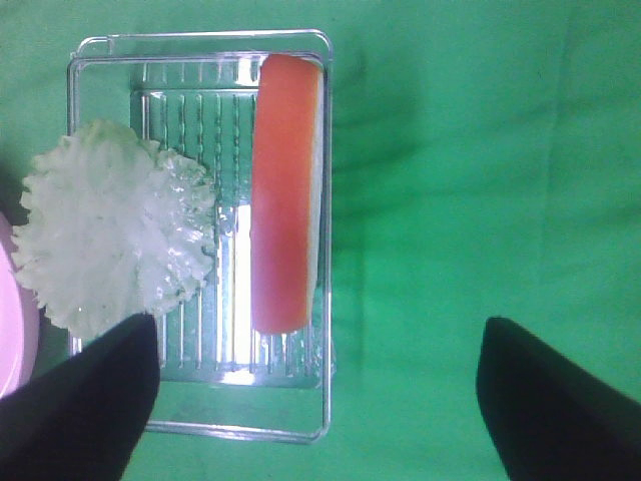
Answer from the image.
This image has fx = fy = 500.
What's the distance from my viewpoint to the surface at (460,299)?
0.280 meters, roughly.

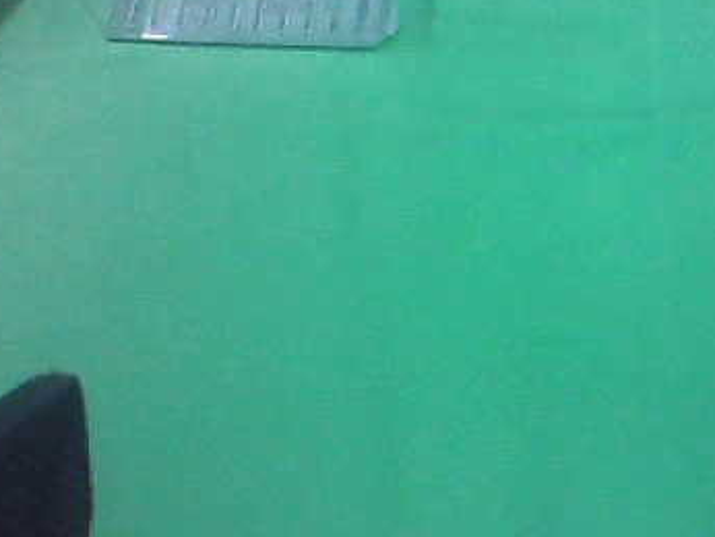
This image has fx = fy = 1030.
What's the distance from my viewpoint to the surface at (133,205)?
0.396 meters, roughly.

